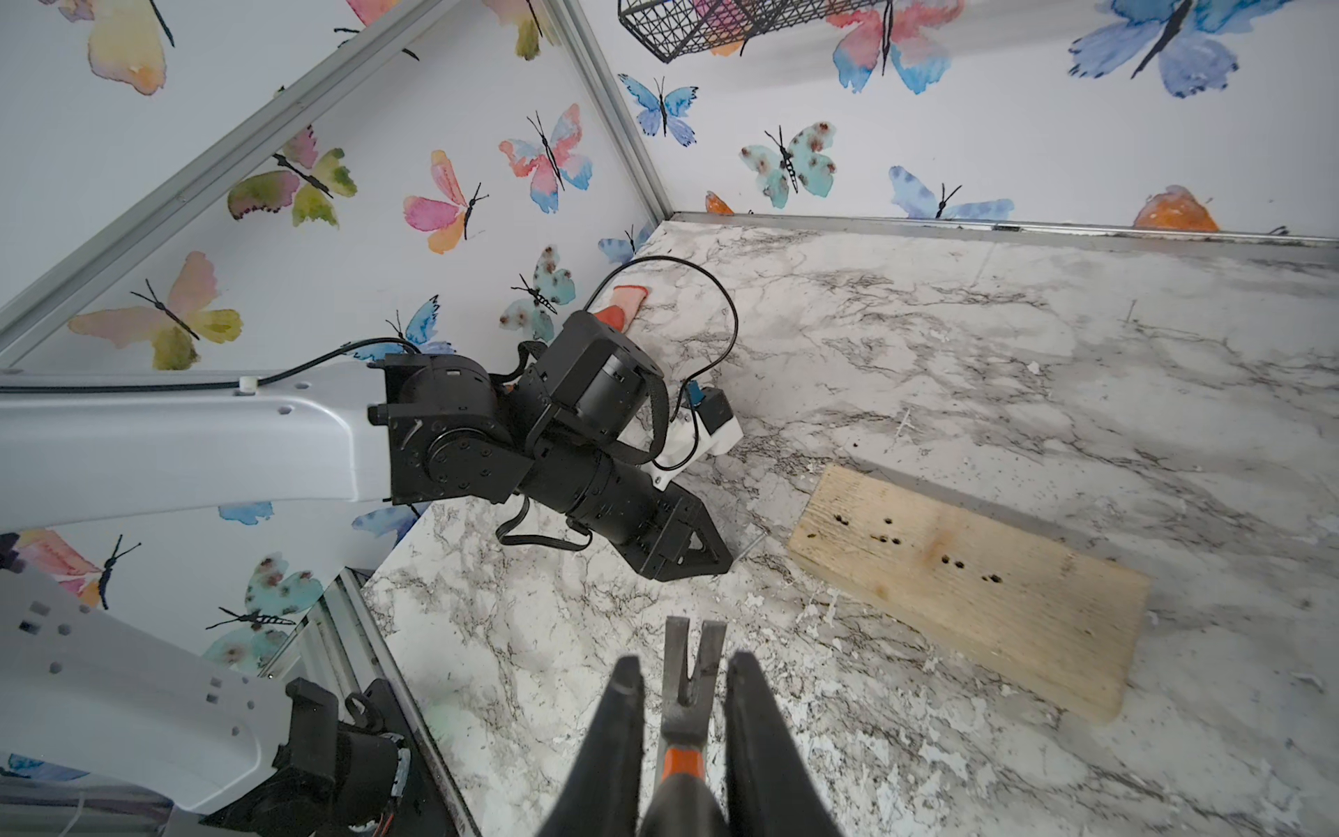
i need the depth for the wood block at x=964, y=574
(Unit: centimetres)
31.1 centimetres.
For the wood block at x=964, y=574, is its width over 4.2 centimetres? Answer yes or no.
Yes.
